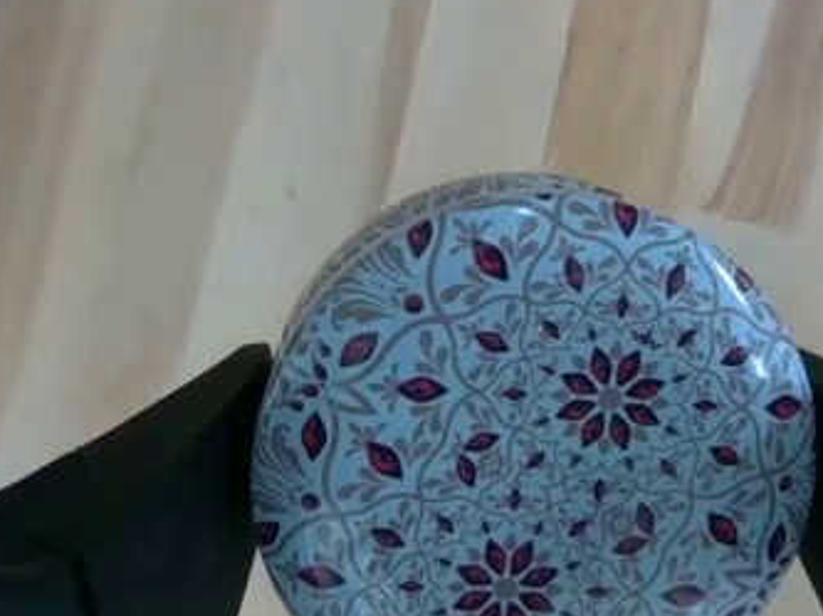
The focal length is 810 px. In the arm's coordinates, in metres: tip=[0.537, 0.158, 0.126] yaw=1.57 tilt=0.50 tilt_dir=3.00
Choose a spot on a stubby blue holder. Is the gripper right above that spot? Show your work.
Stubby blue holder: at (535, 439)
Spot straight below the gripper: (535, 388)
Gap right in the image ~ -0.005 m
Gap up in the image ~ -0.004 m
Image right, in the arm's axes = (cos(yaw), sin(yaw)) = (cos(1.57), sin(1.57)) = (0.001, 1.000)
Image up, in the arm's axes = (-sin(yaw), cos(yaw)) = (-1.000, 0.001)
Move = gap right * image right + gap up * image up = -0.005 * (0.001, 1.000) + (-0.004) * (-1.000, 0.001) = (0.004, -0.005) m
Target = tip + move = (0.537, 0.158) + (0.004, -0.005) = (0.541, 0.153) m
Distance to move = sqrt(0.004**2 + (-0.005)**2) = 0.006 m
Lined up (within 0.02 m)? 0.006 < 0.02, so yes
